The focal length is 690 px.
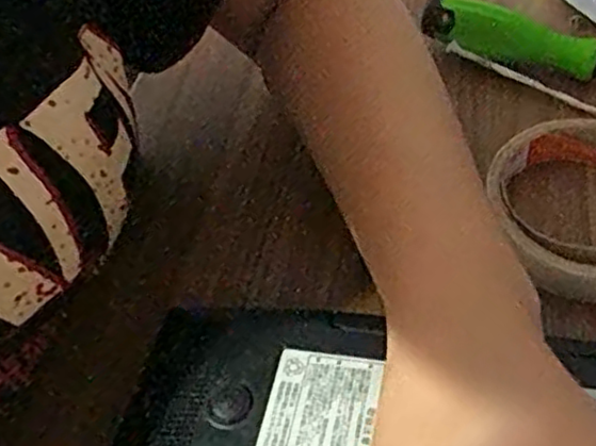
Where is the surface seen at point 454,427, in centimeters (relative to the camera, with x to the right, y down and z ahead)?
(3.2, 4.2, 14.1)

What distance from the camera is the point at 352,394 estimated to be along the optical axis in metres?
0.227

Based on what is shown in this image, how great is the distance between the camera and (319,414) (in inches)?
8.87

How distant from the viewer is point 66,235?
0.216 metres

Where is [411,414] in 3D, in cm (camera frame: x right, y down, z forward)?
(2.5, 4.2, 15.3)

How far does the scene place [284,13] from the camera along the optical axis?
29.0cm

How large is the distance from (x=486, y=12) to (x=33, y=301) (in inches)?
10.02

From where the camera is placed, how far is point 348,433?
0.722 feet

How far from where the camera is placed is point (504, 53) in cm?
34.7

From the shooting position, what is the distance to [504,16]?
0.347 m

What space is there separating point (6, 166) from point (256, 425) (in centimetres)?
10.4

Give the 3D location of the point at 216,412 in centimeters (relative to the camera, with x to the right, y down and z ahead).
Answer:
(-2.4, 5.9, 23.1)

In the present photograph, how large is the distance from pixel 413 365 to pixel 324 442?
0.071 meters

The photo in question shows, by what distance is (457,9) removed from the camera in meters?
0.352

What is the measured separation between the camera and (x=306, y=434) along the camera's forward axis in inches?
8.75
